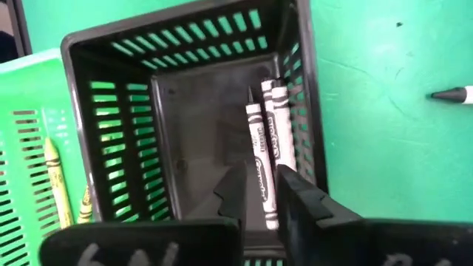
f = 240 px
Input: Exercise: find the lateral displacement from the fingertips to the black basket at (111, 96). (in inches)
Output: 3.1 in left
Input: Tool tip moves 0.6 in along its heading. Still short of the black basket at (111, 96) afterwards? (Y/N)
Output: Y
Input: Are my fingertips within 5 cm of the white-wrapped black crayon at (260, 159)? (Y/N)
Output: Y
